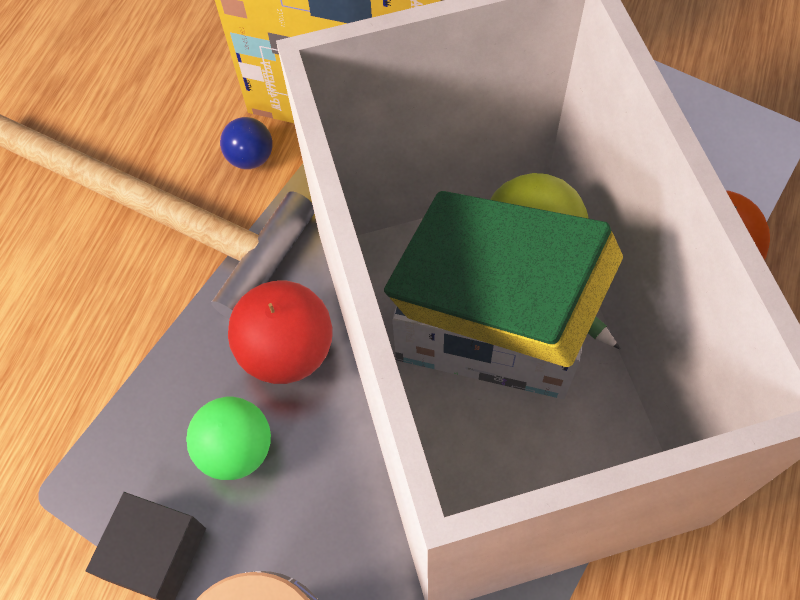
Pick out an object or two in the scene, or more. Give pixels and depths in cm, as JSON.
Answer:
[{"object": "ball", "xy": [246, 143], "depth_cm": 69.4}, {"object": "block", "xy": [146, 548], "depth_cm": 55.2}]

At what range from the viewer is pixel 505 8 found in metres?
0.515

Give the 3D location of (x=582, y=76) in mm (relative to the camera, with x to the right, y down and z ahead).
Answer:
(119, -146, 566)

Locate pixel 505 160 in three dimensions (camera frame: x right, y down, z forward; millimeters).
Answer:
(80, -106, 658)

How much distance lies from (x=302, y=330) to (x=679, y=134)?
0.900 feet

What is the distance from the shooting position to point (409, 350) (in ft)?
2.029

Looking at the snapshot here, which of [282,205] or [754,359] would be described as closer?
[754,359]

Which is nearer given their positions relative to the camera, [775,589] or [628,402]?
[775,589]

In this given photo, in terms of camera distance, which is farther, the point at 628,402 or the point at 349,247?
the point at 628,402

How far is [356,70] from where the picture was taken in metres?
0.525

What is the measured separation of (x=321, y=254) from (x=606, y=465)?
0.270m

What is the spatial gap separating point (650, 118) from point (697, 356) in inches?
5.55

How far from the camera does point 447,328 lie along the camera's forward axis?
50.1 centimetres

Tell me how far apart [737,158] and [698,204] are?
298mm

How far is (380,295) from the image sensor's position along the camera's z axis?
26.29 inches

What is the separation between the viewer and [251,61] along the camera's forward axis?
0.689 m

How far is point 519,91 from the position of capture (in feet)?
1.931

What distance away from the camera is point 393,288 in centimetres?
49.7
